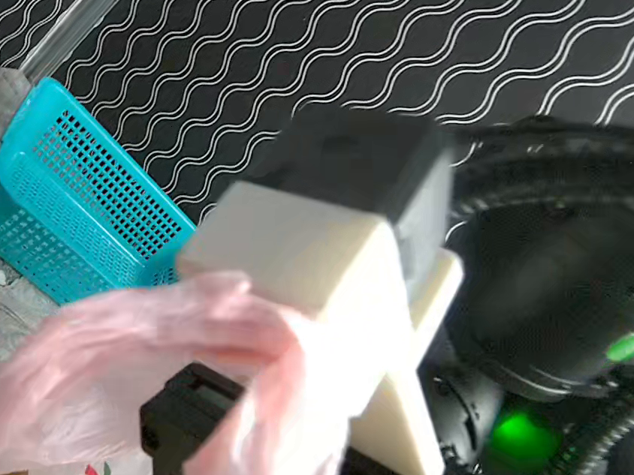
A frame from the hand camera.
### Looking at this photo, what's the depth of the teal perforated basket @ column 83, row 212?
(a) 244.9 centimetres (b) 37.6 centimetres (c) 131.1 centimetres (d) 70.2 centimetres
d

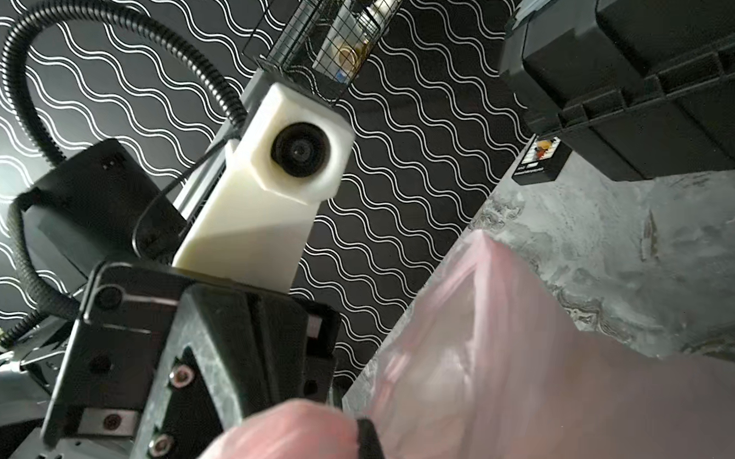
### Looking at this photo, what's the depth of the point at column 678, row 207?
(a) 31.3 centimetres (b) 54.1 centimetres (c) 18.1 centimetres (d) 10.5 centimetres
a

